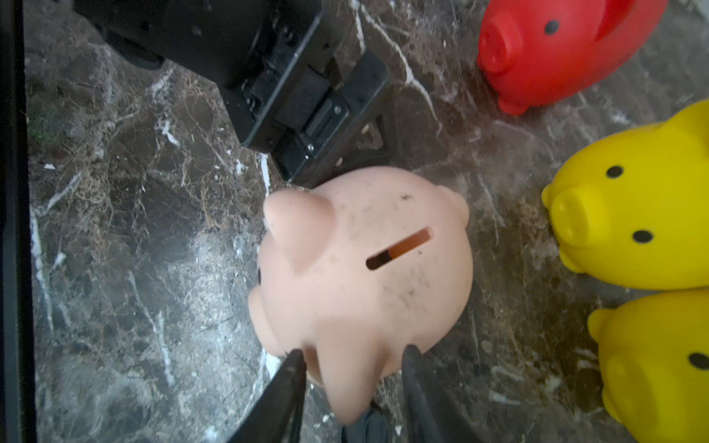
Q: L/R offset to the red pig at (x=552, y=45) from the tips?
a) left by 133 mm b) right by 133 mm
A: b) right by 133 mm
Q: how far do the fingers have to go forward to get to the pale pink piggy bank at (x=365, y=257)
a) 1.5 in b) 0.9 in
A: b) 0.9 in
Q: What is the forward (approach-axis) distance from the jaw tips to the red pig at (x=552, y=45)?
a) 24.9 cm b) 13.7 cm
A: b) 13.7 cm
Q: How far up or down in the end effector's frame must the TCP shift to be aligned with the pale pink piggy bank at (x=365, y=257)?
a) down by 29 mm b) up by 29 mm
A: b) up by 29 mm
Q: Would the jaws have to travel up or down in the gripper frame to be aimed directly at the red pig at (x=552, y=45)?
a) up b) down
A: a) up
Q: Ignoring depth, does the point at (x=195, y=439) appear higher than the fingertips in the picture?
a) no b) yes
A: a) no
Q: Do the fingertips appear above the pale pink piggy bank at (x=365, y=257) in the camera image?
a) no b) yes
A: a) no
